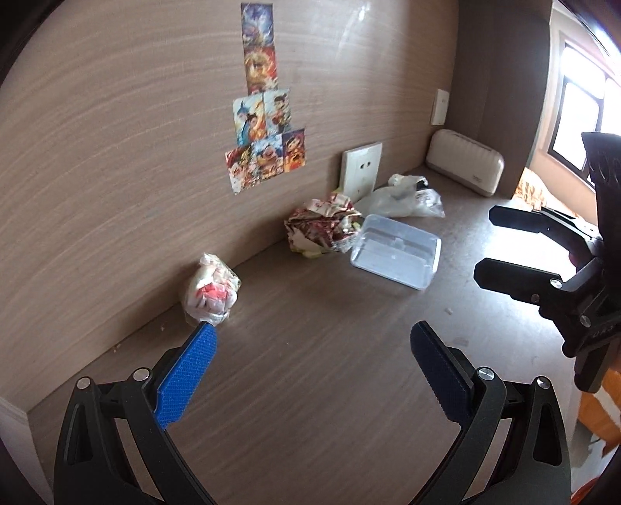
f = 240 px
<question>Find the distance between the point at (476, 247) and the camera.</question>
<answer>Looks like 27.8 cm.</answer>
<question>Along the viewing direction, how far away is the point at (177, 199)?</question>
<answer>Maybe 15.6 cm.</answer>
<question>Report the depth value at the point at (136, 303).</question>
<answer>I'd say 16.9 cm.</answer>
